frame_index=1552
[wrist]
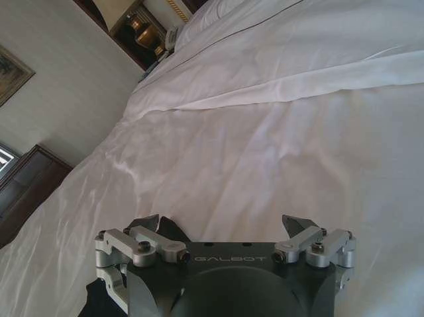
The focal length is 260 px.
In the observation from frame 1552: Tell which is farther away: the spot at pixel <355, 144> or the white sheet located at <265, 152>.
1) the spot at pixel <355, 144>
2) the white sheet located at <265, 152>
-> 2) the white sheet located at <265, 152>
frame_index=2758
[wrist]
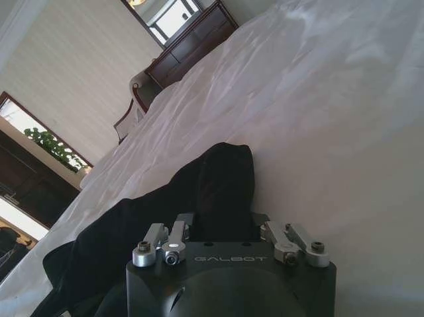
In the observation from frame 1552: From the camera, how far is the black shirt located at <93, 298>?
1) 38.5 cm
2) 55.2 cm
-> 1) 38.5 cm
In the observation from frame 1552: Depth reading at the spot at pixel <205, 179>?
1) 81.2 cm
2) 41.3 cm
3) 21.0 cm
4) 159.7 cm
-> 2) 41.3 cm
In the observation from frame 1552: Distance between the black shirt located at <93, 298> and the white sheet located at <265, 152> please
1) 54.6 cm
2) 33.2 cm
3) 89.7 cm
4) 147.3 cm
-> 2) 33.2 cm
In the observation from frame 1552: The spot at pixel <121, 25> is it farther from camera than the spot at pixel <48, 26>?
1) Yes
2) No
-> 2) No
